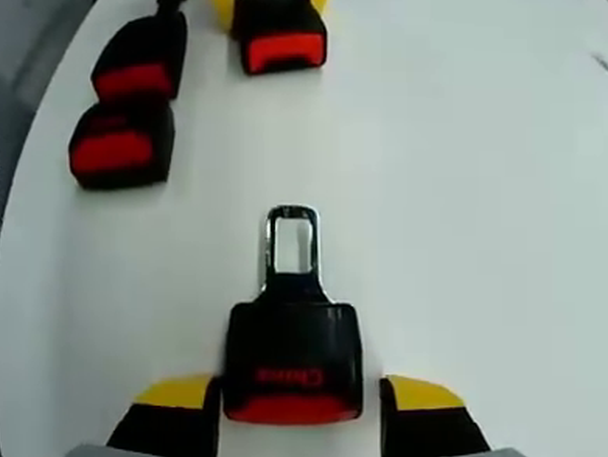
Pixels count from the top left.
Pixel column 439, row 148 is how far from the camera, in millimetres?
Its depth is about 181 mm.
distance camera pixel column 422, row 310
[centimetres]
14.7 cm.
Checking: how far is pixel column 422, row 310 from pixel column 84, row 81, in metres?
Roughly 0.261 m.
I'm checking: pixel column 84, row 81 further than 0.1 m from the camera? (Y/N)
Y
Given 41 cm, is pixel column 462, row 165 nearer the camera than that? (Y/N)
Y
